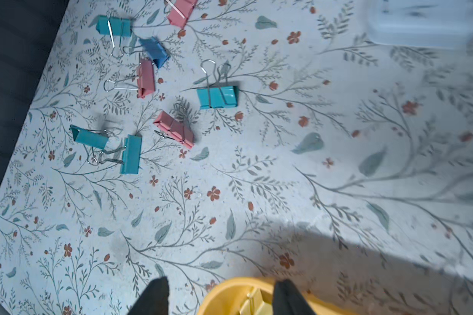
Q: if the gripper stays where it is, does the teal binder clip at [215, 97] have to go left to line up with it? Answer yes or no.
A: no
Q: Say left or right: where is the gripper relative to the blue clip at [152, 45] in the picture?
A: right
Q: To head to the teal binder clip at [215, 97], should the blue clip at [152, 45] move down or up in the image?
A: down
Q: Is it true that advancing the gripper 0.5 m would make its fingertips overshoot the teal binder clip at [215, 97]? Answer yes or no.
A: yes
